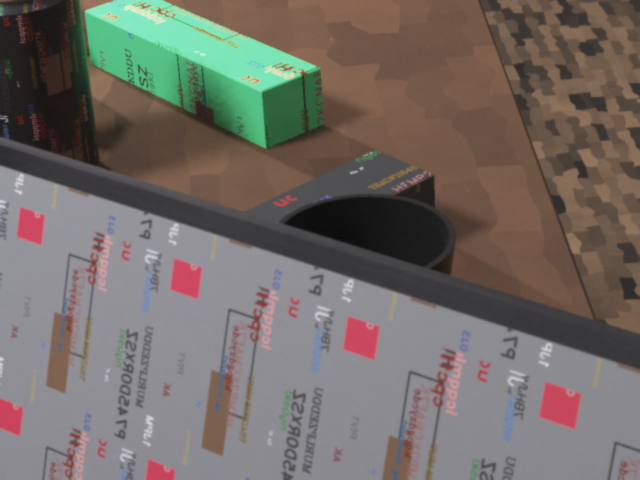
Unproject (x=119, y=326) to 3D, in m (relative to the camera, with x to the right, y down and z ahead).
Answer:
(-0.074, 0.032, 0.721)

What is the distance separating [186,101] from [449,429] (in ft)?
2.000

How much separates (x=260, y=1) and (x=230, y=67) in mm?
204

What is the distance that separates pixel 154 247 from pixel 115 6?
1.962 feet

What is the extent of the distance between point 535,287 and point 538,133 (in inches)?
83.81

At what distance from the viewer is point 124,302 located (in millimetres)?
718

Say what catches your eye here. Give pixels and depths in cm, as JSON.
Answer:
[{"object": "box", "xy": [207, 69], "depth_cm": 118.6}]

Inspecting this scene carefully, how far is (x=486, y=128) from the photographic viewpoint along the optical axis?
117.7cm

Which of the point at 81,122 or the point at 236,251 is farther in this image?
the point at 81,122

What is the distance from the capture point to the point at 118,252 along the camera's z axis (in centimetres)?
71.7

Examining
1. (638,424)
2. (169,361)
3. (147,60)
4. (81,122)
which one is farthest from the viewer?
(147,60)

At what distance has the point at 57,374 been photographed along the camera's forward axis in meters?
0.742

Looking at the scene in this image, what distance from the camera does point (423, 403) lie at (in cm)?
64.6

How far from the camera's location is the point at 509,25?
350.6cm

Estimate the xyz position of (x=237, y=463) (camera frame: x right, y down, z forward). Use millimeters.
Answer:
(-29, 80, 695)

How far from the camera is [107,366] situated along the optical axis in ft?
2.383

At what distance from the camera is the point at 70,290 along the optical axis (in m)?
0.733

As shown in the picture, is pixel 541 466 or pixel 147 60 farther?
pixel 147 60
